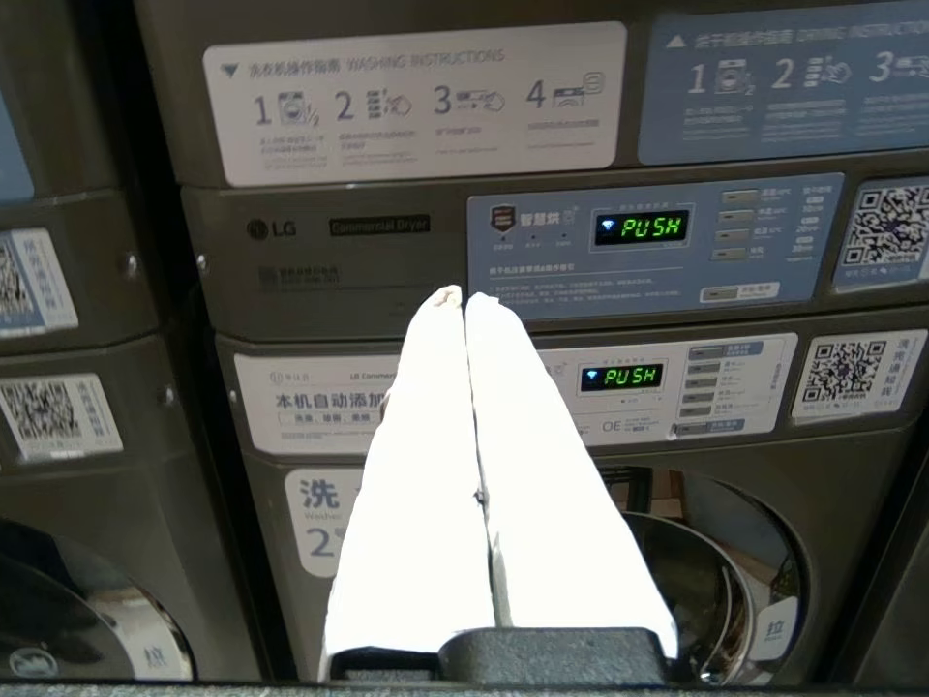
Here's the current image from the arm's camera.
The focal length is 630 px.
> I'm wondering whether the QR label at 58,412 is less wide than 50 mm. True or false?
False.
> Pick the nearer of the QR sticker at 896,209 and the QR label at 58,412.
Closer: the QR sticker
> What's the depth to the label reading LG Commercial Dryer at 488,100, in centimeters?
It's 43.9 cm away.
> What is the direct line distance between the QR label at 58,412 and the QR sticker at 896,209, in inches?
My estimate is 28.7 in.
